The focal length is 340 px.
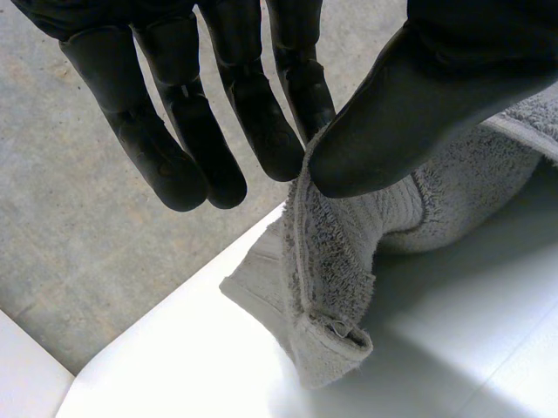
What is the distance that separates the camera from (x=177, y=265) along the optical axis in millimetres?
639

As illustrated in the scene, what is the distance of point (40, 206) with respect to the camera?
564mm

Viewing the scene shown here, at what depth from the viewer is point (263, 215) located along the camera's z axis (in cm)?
67.9

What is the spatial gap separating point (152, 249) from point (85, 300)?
143 mm

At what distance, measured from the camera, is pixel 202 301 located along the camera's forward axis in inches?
20.58

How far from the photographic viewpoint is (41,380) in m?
0.53

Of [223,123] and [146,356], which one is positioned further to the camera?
[223,123]

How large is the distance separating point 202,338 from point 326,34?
61.1 cm

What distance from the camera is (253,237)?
620 millimetres

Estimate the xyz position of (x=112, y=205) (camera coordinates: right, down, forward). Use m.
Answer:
(-0.292, -0.010, 0.597)

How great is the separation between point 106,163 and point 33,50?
0.671 ft

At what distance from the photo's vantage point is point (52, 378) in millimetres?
549

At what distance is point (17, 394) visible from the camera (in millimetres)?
474

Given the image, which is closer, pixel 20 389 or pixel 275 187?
pixel 20 389

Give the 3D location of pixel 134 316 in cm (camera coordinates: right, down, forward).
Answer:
(-26.6, 19.2, 62.3)

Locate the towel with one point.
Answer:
[341,260]

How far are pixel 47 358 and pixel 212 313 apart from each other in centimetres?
33.0
